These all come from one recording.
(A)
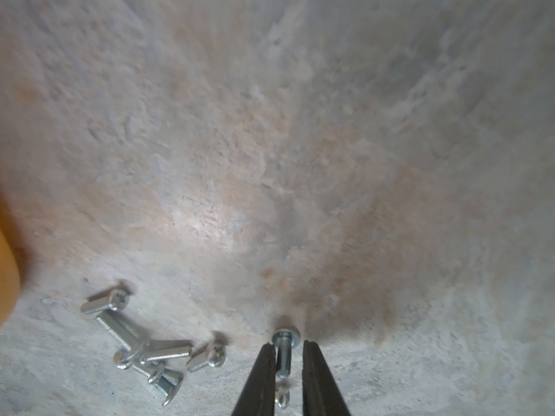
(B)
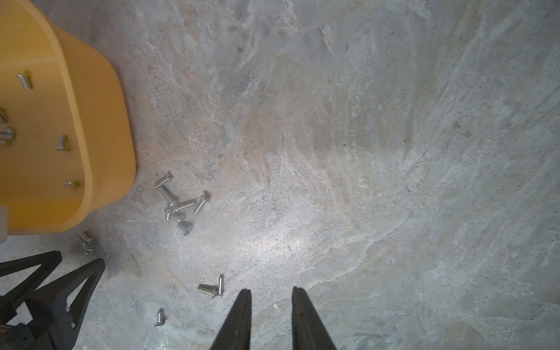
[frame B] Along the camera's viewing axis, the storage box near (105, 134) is 16.7 cm out.
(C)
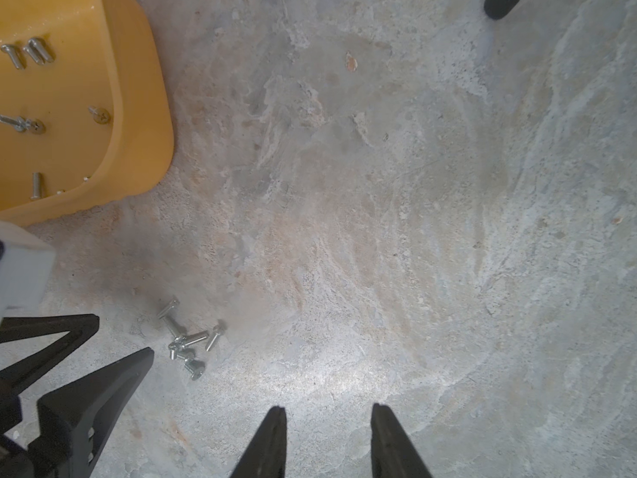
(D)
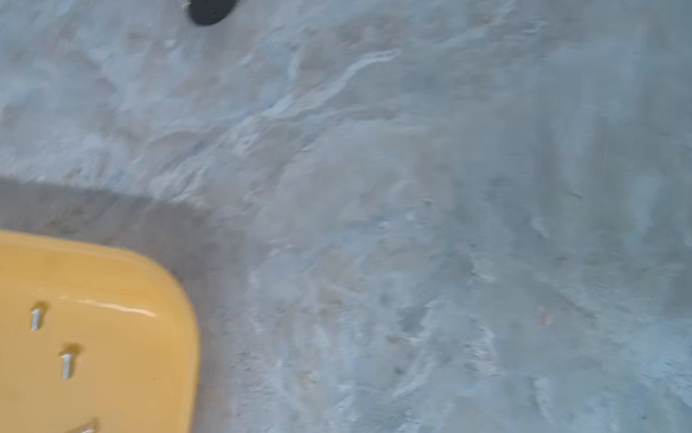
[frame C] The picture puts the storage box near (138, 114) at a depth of 18.9 cm.
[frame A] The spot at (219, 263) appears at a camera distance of 8.6 cm.
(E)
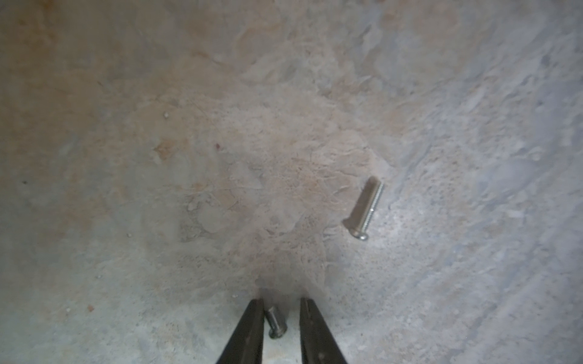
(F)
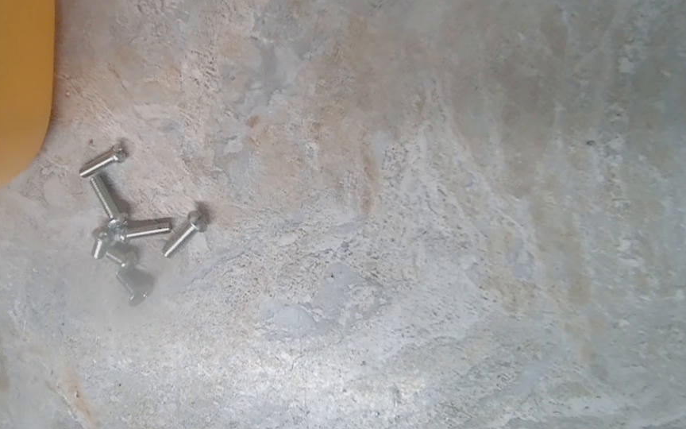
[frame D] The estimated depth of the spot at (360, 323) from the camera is 33.0 cm.
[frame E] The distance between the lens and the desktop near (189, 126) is 7.5 cm.
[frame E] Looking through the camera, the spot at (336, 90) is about 7.0 cm away.
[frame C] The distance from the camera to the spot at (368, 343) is 22.1 cm.
